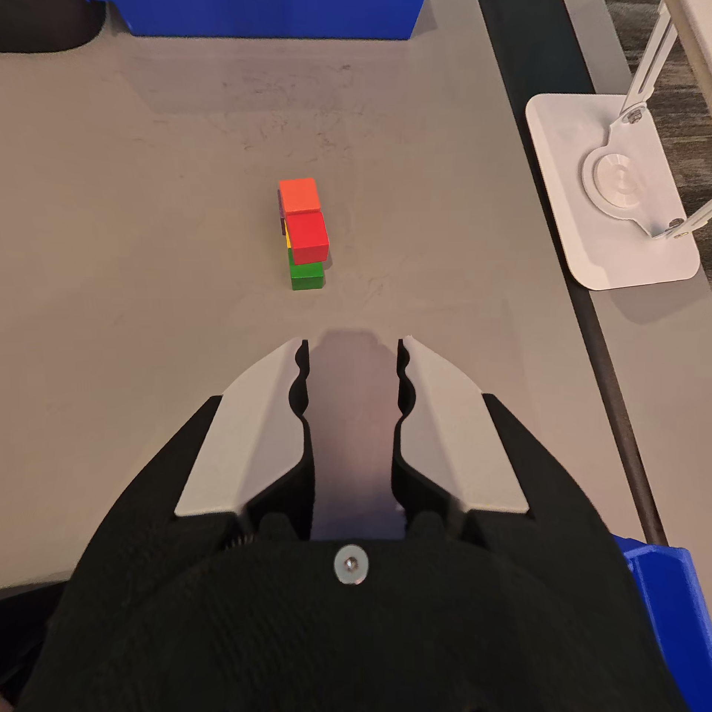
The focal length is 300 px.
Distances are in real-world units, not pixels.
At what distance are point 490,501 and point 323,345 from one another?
19.6cm

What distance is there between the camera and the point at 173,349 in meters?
0.228

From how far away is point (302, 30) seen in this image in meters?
0.286

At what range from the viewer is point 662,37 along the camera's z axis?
0.250 metres

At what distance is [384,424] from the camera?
9.65 inches

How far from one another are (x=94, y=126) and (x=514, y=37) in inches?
17.37

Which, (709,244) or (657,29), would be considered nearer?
(657,29)

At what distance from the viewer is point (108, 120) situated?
0.249 metres

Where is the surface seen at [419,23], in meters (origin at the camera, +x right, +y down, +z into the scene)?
(0.069, -0.357, 0.321)

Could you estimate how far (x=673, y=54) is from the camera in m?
1.517

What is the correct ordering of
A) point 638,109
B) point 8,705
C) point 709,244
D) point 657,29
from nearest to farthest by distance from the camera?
point 8,705 < point 657,29 < point 638,109 < point 709,244

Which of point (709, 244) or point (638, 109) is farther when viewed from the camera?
point (709, 244)

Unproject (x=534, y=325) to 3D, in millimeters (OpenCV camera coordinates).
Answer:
(169, -29, 283)

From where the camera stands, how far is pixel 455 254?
28.2 cm

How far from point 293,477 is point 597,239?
385 mm

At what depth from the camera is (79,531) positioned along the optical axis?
200 millimetres

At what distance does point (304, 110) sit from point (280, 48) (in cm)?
7.1

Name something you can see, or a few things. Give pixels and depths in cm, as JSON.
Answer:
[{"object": "orange cube", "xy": [298, 194], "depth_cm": 21.2}, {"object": "red cube", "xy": [308, 237], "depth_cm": 20.8}]
